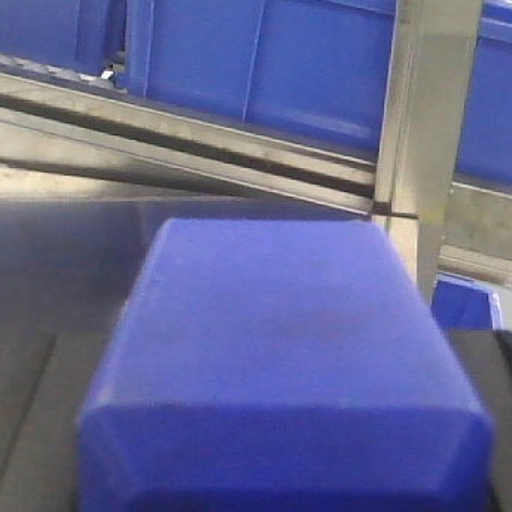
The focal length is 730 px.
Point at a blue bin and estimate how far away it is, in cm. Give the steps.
Position in the image: (283, 411)
Endpoints: (90, 392), (474, 392)
Span in the image = 474 - 90 = 384 px
Actual span ≈ 3.9 cm
Depth = focal length * actual span / span in the image = 730 * 3.9 / 384 = 7.4 cm
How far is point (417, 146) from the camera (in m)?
0.606
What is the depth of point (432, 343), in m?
0.085
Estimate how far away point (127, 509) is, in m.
0.070
